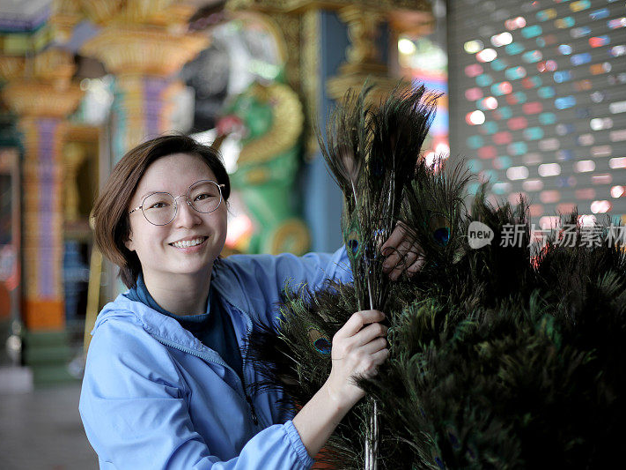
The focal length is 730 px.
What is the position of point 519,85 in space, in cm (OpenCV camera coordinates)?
(65, -47, 229)

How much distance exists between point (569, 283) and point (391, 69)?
280 centimetres

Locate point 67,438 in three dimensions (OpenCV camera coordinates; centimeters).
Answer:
(-175, 145, 516)

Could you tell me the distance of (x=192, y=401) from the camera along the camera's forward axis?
1.25 metres

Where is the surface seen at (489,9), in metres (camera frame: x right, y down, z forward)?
(0.58, -0.74, 2.40)

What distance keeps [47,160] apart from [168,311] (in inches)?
279

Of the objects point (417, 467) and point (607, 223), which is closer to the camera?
point (417, 467)

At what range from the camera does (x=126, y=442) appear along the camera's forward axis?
1131mm

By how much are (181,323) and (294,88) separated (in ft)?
7.88

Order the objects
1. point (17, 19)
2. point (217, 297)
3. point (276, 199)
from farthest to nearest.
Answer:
point (17, 19) > point (276, 199) > point (217, 297)

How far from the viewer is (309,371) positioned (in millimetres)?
1150

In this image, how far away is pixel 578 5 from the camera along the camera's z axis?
2.04 m

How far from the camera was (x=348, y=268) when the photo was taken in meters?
1.43

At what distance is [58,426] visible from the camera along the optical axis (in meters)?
5.57

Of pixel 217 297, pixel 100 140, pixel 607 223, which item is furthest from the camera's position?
pixel 100 140

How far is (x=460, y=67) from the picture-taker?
8.30ft

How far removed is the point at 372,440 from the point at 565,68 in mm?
1484

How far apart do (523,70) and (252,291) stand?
4.03 feet

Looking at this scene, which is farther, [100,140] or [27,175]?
[100,140]

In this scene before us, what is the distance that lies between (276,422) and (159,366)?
0.92ft

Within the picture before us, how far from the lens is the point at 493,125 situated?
242 centimetres

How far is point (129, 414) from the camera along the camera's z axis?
1.14m

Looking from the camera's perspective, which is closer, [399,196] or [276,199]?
[399,196]
